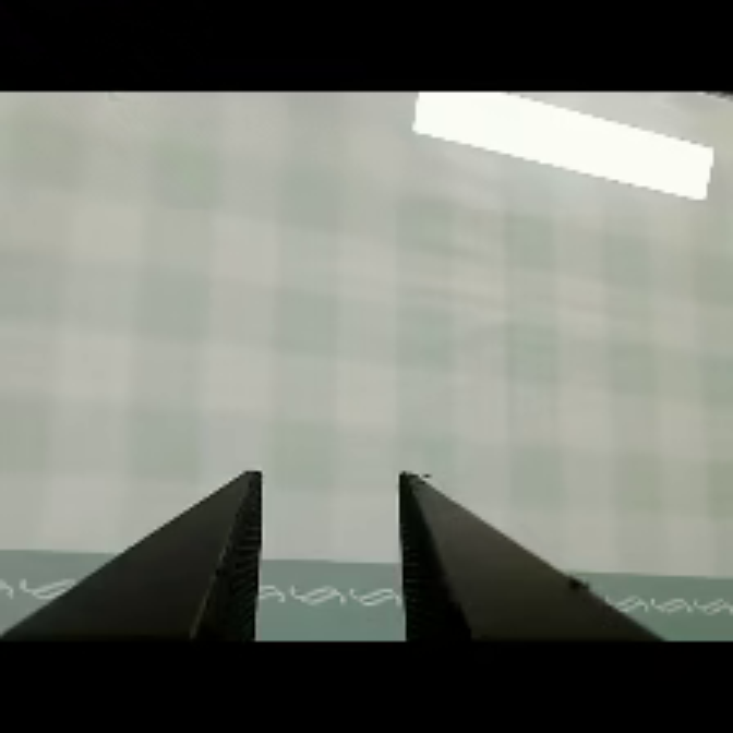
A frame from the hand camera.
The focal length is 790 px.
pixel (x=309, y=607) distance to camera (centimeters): 43.4
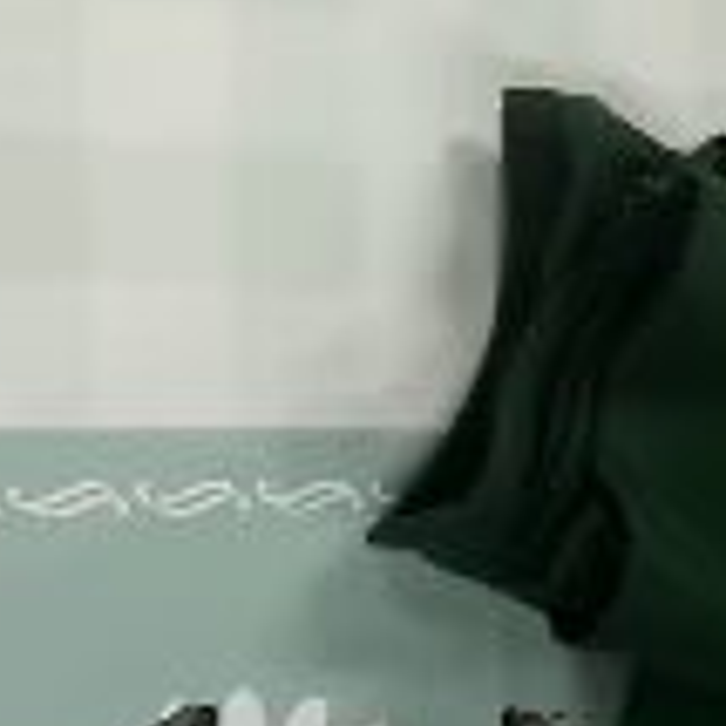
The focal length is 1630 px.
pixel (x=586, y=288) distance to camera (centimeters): 48.9
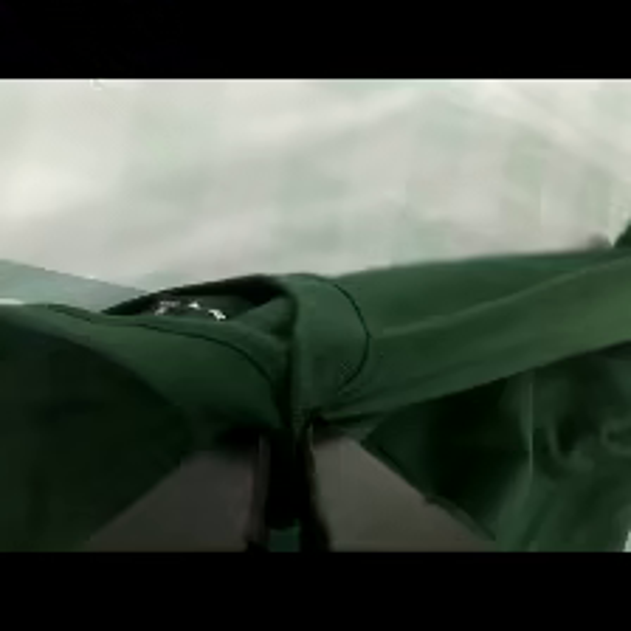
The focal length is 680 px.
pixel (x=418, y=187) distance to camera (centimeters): 37.7
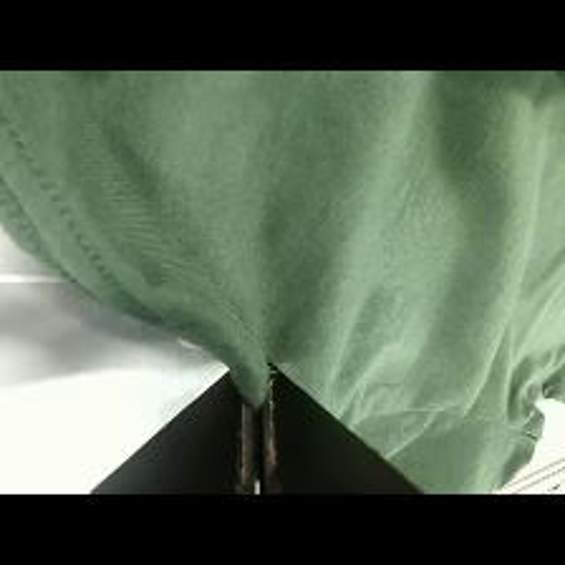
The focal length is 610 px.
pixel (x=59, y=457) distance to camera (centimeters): 14.9
